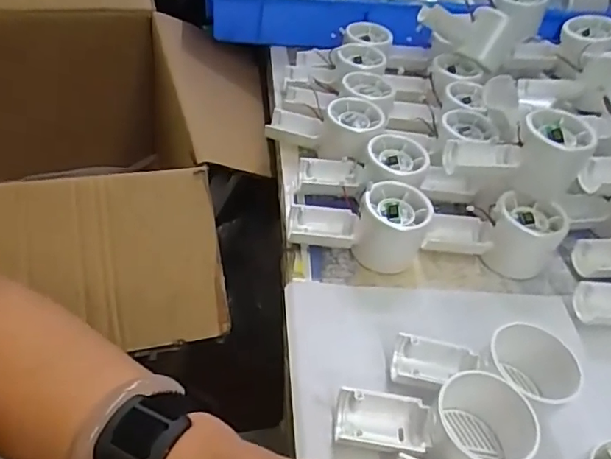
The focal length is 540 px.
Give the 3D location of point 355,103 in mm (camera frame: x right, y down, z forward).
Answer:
(50, -127, 548)

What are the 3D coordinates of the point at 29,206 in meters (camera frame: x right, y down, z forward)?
(-0.233, -0.019, 0.446)

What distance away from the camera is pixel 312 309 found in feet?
1.445

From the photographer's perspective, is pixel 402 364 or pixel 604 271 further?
pixel 604 271

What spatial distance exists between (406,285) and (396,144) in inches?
5.37

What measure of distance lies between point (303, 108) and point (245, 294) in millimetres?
464

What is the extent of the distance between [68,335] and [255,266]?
0.662 meters

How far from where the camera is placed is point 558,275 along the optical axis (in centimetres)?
51.1

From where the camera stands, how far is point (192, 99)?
31.39 inches

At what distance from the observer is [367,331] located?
43.0 centimetres

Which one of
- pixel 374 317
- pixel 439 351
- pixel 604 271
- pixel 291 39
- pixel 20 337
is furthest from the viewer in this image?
pixel 291 39

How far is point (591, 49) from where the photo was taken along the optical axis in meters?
0.572

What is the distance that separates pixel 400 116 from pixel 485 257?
0.188 meters

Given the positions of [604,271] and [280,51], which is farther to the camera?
[280,51]

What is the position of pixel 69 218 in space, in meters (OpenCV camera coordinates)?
(-0.200, -0.009, 0.451)

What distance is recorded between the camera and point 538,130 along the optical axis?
0.470 m

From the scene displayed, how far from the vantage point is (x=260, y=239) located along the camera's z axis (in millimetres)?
966

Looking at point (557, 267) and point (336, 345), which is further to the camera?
point (557, 267)

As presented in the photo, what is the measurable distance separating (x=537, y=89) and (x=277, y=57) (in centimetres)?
33.9

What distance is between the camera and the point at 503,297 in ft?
1.555

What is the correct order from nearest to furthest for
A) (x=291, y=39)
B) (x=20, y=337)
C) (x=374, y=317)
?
(x=20, y=337), (x=374, y=317), (x=291, y=39)

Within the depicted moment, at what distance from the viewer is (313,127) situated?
554 mm

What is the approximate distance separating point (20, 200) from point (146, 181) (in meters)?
0.106
